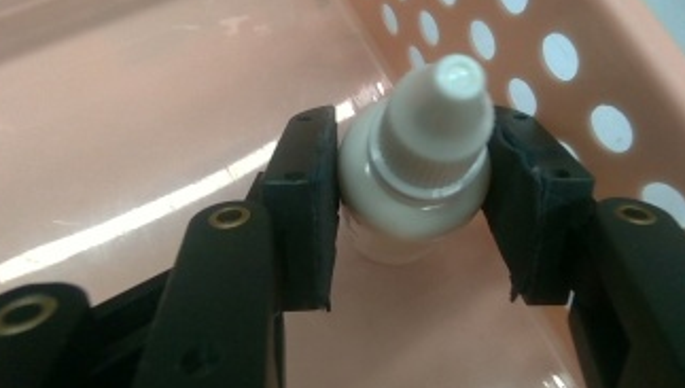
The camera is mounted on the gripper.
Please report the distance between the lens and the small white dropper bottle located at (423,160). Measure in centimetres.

7 cm

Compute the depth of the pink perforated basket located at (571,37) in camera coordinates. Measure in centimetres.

7 cm

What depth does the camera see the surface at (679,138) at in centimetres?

6 cm

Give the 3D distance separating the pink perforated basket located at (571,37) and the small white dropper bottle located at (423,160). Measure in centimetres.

3 cm

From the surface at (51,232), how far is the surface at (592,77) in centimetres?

14 cm

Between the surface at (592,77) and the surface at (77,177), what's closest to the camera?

the surface at (592,77)

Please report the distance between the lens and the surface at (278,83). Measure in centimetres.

15 cm

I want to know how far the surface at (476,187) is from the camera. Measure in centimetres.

8 cm

